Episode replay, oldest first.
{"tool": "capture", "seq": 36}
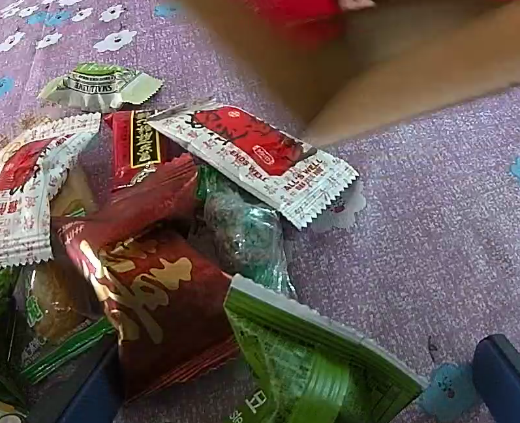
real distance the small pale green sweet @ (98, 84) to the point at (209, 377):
13.5 cm
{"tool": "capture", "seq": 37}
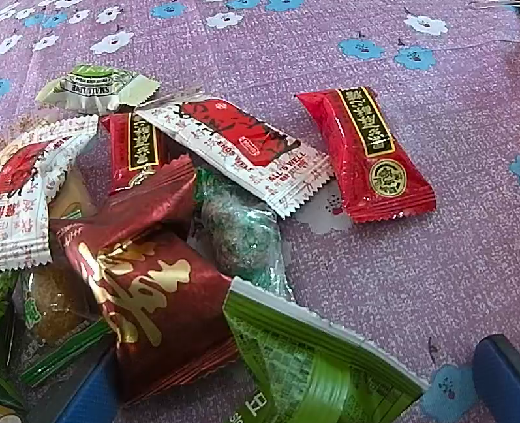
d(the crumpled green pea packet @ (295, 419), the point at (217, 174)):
8.6 cm
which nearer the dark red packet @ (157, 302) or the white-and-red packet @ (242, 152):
the dark red packet
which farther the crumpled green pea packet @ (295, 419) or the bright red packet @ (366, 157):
the bright red packet
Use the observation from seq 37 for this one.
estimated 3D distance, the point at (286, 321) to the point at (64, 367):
7.1 cm
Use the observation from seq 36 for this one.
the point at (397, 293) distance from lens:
11.9 cm
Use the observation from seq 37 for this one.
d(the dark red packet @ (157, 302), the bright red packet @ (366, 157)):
8.3 cm
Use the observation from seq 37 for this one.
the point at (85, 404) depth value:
8.1 cm
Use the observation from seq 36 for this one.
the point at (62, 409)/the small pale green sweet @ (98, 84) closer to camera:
the point at (62, 409)
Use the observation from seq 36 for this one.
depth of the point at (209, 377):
11.0 cm
